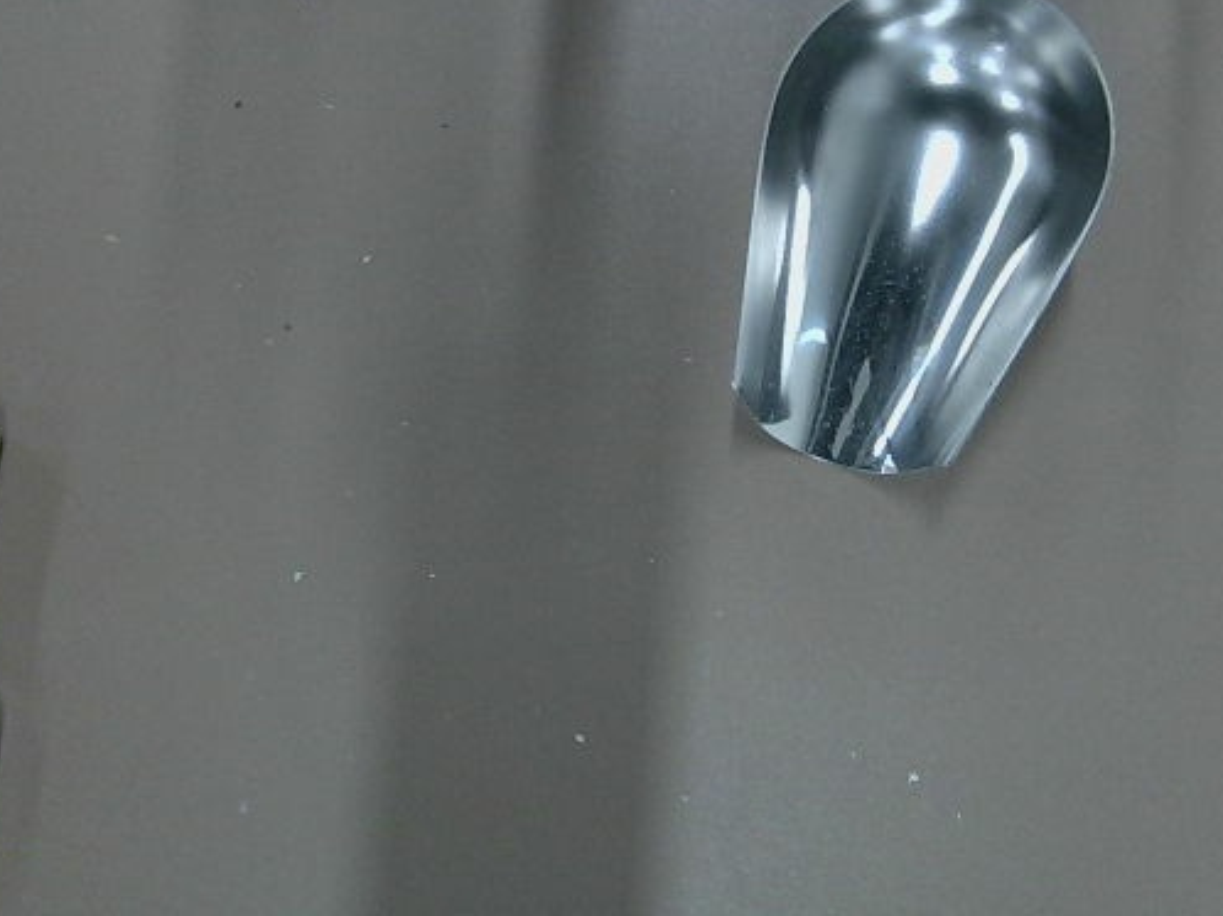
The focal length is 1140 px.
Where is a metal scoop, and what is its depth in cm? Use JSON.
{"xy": [919, 266], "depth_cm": 33.4}
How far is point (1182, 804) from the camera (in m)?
0.34
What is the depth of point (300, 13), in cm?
37.8
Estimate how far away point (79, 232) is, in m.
0.38
